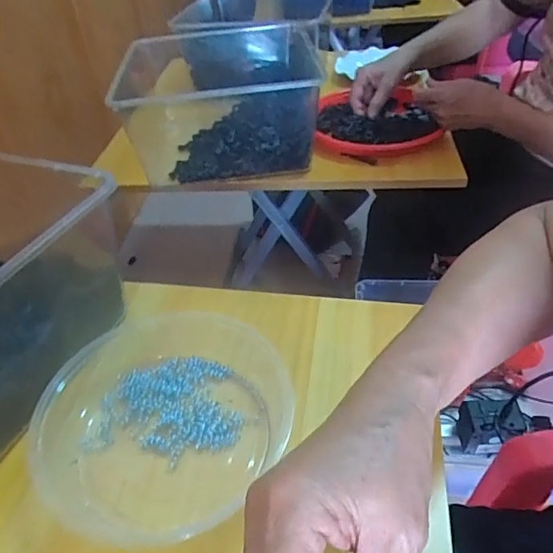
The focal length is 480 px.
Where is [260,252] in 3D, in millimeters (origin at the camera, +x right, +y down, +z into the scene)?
(-43, -68, 1343)

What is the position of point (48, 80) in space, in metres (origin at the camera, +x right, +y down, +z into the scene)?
(-0.539, -0.463, 1.144)

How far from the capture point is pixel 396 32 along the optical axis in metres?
1.48

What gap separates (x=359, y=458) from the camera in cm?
20.2

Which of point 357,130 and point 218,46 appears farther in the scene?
point 218,46

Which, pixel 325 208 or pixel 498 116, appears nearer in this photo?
pixel 498 116

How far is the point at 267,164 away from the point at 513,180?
1.298 feet

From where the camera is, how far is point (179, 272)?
1409 mm

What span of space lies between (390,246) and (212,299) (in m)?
0.53

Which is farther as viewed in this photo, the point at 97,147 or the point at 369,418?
the point at 97,147

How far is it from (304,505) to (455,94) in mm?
684

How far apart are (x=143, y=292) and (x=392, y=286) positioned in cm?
40.6

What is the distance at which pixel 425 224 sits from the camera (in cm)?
88.2

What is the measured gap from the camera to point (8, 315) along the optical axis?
463 mm

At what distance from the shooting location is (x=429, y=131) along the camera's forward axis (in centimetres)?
75.9

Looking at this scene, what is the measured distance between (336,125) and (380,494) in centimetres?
72.7

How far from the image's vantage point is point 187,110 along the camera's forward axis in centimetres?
93.8

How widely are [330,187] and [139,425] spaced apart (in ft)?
1.53

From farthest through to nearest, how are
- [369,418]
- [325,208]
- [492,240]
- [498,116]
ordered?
1. [325,208]
2. [498,116]
3. [492,240]
4. [369,418]

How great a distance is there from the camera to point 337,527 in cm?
18.7

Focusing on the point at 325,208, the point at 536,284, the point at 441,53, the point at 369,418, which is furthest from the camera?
the point at 325,208

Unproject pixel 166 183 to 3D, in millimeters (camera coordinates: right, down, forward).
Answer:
(-173, -146, 759)

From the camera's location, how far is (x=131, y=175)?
740 millimetres
